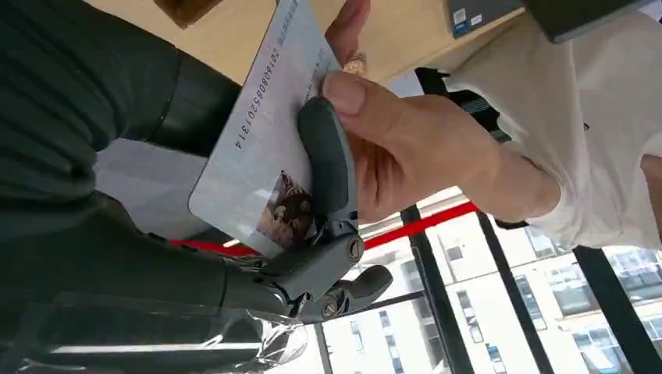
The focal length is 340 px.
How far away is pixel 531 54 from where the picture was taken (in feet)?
1.793

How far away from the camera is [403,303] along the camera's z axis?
11.358 ft

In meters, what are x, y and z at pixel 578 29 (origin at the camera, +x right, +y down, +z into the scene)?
(0.131, -0.085, 0.177)

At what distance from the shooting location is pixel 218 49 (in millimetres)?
444

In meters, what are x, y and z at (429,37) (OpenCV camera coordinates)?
(0.154, -0.239, 0.525)

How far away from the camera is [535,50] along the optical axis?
541 mm

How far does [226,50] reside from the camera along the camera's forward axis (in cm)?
44.9

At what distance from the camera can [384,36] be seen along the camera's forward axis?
1.633 ft

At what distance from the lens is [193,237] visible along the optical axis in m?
3.520

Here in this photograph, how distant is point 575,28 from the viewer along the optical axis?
177 mm
